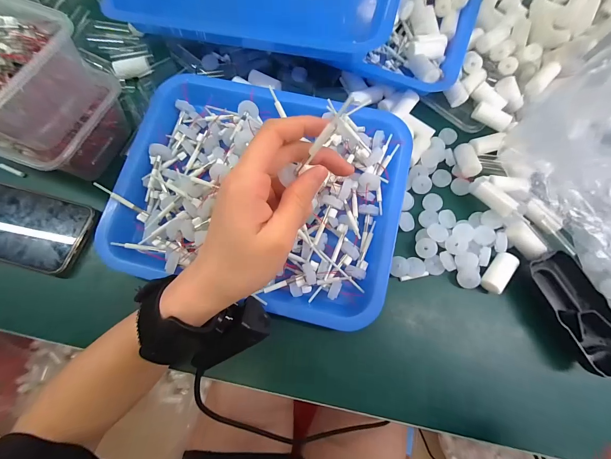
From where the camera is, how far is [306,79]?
0.36 m

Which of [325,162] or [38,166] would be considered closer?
[325,162]

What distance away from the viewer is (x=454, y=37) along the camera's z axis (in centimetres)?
35.1

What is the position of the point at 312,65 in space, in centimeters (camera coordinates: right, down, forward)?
(1.0, -22.1, 36.4)

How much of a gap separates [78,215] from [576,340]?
502 mm

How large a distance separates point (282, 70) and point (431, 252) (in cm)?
29.3

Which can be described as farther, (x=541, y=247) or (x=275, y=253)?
(x=541, y=247)

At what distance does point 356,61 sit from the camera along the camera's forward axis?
0.30 meters

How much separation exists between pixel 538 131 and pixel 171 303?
489mm

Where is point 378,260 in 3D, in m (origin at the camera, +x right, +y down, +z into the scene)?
(0.071, 0.030, 0.262)

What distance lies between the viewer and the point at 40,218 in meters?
0.29

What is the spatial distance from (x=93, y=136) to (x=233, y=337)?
0.980ft

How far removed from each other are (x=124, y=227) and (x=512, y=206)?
0.40 metres

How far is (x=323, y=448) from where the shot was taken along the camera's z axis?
38.7 cm

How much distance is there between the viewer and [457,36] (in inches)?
13.78

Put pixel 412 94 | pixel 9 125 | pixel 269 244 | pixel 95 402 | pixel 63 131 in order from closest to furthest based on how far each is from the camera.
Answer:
pixel 269 244 → pixel 95 402 → pixel 9 125 → pixel 63 131 → pixel 412 94

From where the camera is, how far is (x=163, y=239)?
26.9cm

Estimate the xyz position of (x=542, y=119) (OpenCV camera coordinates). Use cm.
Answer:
(32.0, -14.8, 36.5)

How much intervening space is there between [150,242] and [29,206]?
147 mm

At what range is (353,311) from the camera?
0.838 ft

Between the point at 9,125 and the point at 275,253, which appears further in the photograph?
the point at 9,125

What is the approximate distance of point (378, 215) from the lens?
0.28 metres

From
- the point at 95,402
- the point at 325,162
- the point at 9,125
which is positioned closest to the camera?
the point at 325,162
